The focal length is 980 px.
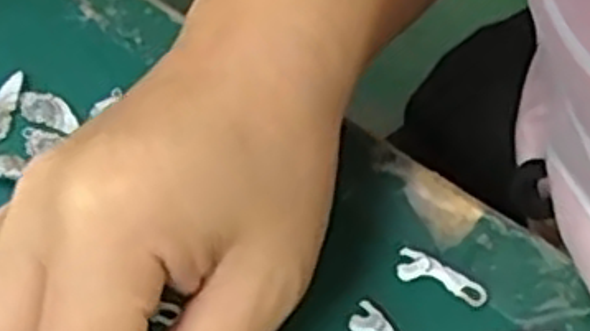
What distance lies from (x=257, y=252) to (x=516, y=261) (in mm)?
97

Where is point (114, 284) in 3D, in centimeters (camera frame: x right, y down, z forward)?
(-3.9, 2.6, 21.6)

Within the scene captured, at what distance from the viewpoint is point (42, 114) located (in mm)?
338

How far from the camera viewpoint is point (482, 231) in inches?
11.79

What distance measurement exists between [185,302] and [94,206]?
1.55 inches

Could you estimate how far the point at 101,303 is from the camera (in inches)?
8.50

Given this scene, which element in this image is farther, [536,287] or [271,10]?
[536,287]

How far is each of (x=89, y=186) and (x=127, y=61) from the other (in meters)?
0.135

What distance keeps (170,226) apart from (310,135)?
46 mm

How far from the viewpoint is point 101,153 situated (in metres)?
0.225

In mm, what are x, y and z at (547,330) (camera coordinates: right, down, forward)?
(74, 48, 282)

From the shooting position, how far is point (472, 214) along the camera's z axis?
304mm

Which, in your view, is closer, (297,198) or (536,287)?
(297,198)

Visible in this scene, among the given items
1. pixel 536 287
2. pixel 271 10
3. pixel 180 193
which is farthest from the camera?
pixel 536 287

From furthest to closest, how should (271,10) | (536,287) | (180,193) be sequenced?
1. (536,287)
2. (271,10)
3. (180,193)

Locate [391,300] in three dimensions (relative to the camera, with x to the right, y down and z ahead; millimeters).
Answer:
(29, 40, 291)

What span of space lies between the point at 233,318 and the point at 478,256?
92 millimetres

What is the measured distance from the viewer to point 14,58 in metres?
0.352

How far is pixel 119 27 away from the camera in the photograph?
1.156ft

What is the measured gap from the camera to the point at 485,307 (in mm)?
287

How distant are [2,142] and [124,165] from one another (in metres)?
0.128

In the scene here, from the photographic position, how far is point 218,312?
0.779ft
